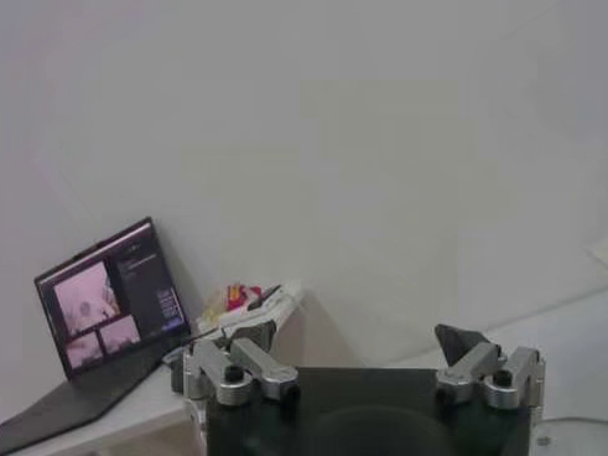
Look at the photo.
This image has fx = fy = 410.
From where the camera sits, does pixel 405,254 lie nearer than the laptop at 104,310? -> Yes
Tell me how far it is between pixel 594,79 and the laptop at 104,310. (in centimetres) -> Approx. 99.3 cm
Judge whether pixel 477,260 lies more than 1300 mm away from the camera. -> No
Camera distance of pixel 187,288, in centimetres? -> Approx. 86.4 cm
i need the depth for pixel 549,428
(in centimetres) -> Approx. 44.0 cm
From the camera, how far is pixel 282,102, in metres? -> Approx. 0.719 m
